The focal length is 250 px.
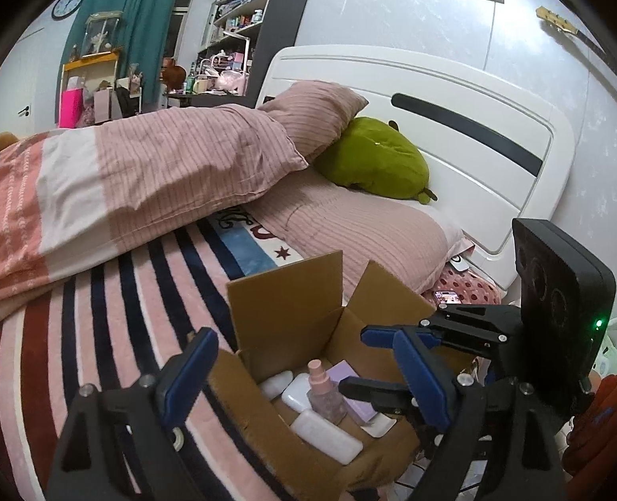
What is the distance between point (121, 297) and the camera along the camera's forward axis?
322 millimetres

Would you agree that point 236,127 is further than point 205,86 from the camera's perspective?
No

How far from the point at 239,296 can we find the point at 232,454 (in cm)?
19.0

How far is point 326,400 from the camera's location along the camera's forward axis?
0.773 feet

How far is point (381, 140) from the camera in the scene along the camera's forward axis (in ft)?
1.949

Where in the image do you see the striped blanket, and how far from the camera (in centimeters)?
(109, 311), 29.1 centimeters

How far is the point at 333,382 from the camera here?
0.820ft

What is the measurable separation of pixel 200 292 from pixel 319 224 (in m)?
0.271

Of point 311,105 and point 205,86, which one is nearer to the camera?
point 311,105

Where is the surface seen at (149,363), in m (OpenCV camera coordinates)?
(-0.215, 0.150, 0.251)

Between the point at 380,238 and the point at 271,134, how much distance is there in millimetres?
306

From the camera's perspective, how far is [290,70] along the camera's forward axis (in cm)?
101.6

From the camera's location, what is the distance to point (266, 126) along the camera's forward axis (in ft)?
1.537

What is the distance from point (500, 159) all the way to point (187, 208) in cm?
78.2

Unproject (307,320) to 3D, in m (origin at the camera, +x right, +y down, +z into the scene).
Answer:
(-0.001, 0.073, 0.247)

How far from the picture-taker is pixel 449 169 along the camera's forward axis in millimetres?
603

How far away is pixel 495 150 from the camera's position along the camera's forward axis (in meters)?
0.485

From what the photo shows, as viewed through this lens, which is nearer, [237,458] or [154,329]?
[237,458]
